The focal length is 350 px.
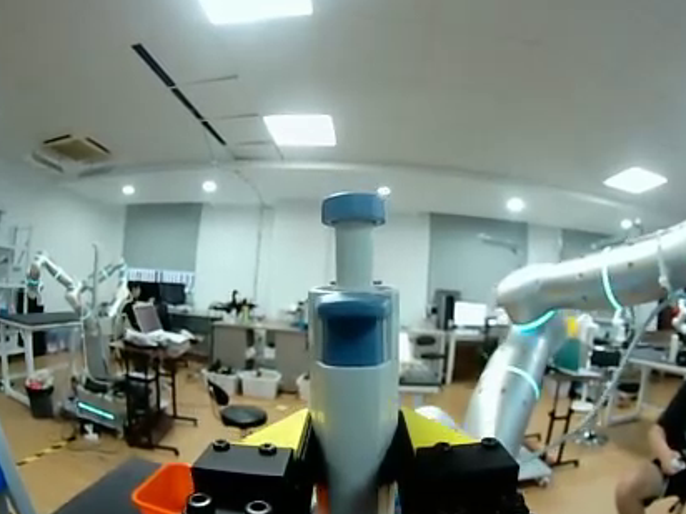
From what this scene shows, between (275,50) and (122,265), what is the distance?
247.5cm

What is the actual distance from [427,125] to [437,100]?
41.7 centimetres

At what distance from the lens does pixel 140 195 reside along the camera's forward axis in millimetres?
4872

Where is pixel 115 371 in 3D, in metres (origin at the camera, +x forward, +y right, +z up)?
(2.569, -2.043, -0.986)

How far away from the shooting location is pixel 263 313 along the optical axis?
5.108m

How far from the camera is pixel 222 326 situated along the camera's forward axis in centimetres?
376.6

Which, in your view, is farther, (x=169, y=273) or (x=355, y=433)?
(x=169, y=273)

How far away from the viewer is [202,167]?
3890 millimetres

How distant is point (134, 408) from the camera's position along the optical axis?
2.152 metres

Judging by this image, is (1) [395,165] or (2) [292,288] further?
(2) [292,288]

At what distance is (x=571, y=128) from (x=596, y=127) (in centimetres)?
23.3

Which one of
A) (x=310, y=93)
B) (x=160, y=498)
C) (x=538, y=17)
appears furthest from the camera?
(x=310, y=93)

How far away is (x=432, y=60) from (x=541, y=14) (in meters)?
0.802

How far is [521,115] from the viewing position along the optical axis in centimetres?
241.3

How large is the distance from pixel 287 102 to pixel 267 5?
117.1 centimetres

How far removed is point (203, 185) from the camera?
4.476m

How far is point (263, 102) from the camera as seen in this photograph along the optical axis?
2617 mm

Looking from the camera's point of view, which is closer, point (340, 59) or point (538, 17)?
point (538, 17)

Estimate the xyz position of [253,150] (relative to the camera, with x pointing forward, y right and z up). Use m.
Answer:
(3.598, -0.952, 1.148)

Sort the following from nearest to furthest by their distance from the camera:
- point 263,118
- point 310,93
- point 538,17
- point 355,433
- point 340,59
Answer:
point 355,433, point 538,17, point 340,59, point 310,93, point 263,118

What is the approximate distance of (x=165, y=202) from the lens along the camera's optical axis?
5.270 metres

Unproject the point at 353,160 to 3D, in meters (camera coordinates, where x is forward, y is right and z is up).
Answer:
(3.820, 0.116, 1.069)

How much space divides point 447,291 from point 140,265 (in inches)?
198.18
